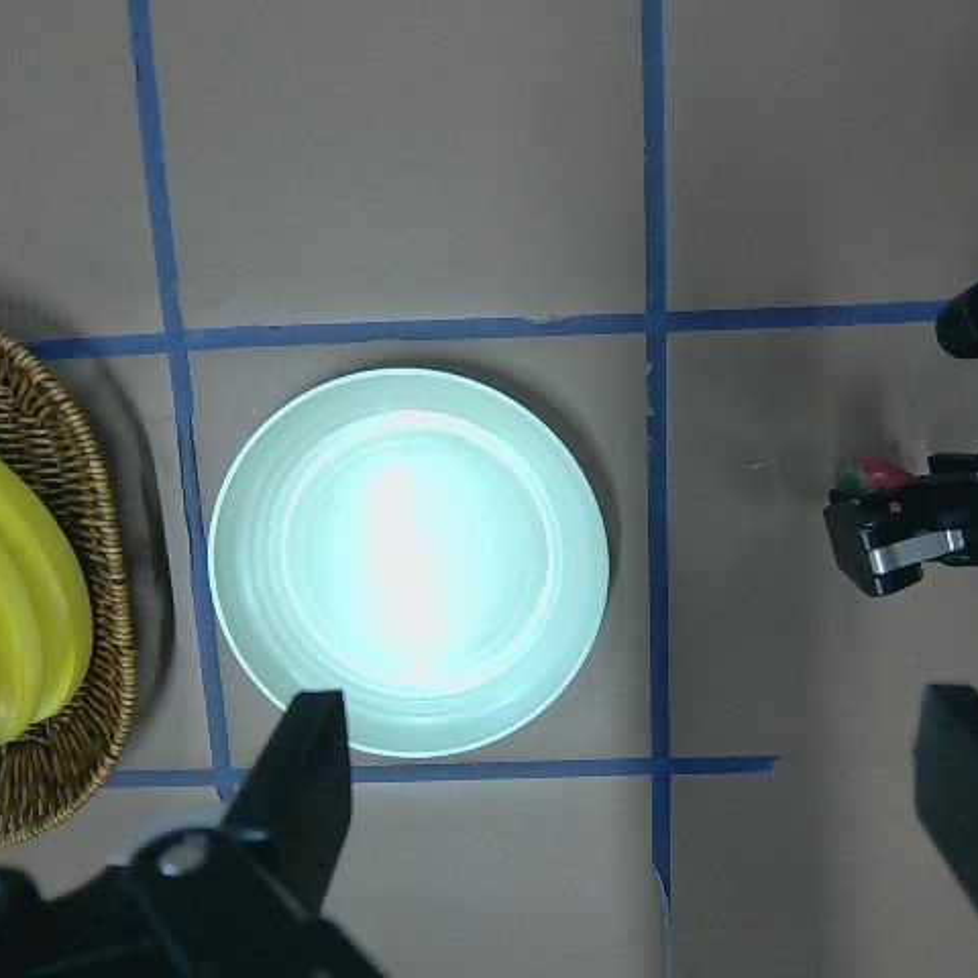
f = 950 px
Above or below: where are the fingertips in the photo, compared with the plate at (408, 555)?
below
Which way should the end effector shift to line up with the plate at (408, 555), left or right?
left
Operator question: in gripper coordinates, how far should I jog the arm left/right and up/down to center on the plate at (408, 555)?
left by 9.7 cm and down by 6.4 cm
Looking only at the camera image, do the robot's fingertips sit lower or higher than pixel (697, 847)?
higher
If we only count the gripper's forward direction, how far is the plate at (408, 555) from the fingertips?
31.8 cm
